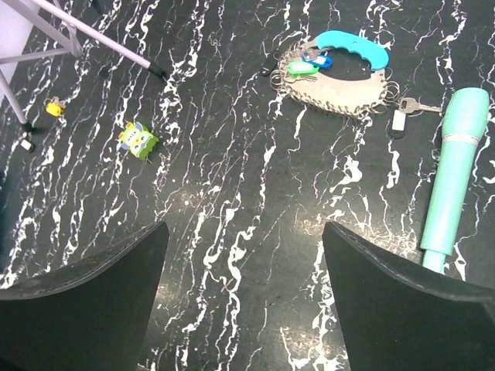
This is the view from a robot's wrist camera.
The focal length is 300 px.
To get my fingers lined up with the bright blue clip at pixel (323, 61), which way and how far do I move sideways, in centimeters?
11.8 cm right
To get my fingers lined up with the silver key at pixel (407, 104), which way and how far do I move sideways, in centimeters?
22.2 cm right
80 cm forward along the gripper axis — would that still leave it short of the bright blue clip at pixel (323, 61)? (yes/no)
no
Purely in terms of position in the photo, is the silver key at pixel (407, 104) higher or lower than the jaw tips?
higher
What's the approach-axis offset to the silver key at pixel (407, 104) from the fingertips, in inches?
10.9 in
